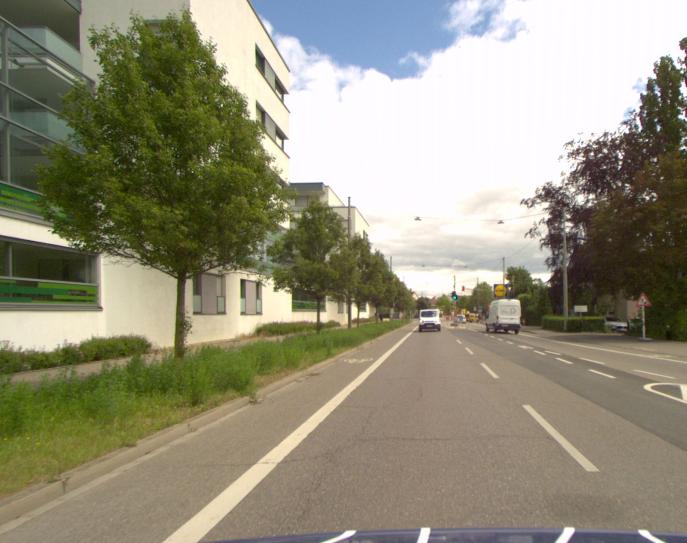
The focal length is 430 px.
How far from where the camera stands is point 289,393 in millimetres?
9643

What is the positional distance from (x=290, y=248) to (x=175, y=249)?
41.0ft

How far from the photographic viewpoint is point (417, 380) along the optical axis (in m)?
10.4

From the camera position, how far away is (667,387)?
8.83m

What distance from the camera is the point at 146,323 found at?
793 inches

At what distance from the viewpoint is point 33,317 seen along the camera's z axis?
15.2m

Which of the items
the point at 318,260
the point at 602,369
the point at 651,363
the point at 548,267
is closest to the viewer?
the point at 602,369

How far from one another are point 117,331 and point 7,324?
14.1 ft

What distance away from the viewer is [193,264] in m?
9.37

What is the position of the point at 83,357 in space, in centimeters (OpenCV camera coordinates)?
(-767, 273, 1462)

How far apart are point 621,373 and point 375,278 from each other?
816 inches

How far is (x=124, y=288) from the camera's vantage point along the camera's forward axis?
62.4 feet

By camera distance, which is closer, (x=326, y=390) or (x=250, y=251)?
(x=326, y=390)

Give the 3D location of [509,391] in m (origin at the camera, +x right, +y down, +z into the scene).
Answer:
(3.74, 2.66, 8.76)

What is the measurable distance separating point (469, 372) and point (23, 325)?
1347 centimetres

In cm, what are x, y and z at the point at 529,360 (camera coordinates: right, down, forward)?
(724, 338, 1512)

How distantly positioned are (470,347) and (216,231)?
16.7 m

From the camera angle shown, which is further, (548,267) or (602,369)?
(548,267)

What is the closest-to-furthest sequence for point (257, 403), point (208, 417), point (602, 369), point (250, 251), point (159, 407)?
1. point (208, 417)
2. point (159, 407)
3. point (257, 403)
4. point (250, 251)
5. point (602, 369)

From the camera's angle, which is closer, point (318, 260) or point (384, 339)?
point (318, 260)

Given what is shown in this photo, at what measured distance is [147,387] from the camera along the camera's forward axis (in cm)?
808

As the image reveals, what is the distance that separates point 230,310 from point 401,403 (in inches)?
834

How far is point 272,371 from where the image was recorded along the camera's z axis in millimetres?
11165
